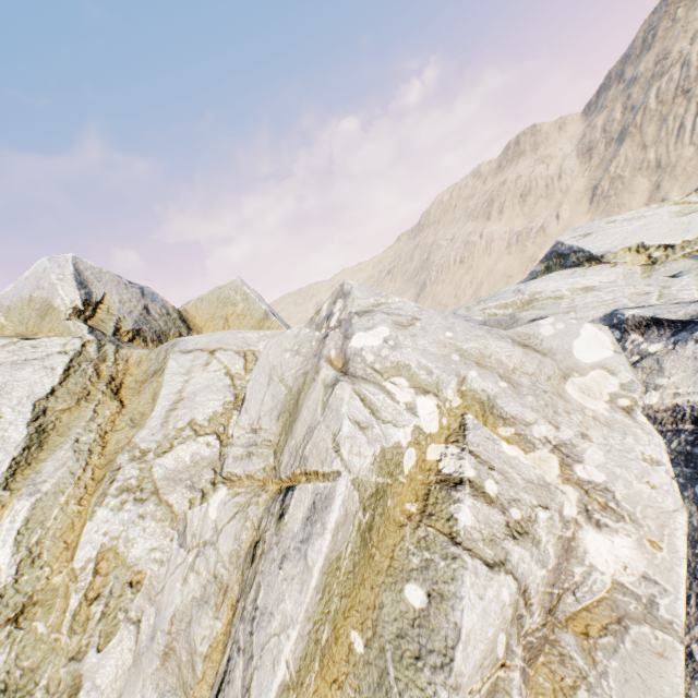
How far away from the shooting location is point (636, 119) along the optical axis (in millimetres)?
54062

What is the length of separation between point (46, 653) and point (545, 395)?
932 cm

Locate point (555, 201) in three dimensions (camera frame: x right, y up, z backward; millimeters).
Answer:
(38196, 27312, -64500)

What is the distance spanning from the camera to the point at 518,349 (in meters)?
5.32

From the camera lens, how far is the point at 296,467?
5.17 metres

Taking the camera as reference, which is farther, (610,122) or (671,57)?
(610,122)

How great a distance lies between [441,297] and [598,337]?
228 ft

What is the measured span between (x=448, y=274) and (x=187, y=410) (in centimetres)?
7445

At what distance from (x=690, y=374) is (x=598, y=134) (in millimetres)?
83831

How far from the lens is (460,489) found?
13.9 ft

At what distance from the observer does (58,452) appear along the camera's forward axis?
793 cm

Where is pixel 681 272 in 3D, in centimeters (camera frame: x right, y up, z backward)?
(1024, 237, -1077)

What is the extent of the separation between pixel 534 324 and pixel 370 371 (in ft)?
8.99

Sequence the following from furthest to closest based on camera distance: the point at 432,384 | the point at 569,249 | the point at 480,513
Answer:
the point at 569,249 > the point at 432,384 > the point at 480,513

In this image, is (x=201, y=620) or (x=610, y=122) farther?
(x=610, y=122)

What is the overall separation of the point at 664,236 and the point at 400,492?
562 inches

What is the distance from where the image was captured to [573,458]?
4.20 metres

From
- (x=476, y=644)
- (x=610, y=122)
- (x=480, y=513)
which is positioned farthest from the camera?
(x=610, y=122)

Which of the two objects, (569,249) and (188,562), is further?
(569,249)

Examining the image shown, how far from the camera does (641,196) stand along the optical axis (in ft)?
150

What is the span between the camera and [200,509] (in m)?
6.46

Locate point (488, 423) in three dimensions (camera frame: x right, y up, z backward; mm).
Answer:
(1922, -1033, -4824)

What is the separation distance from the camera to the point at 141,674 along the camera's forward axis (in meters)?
5.48
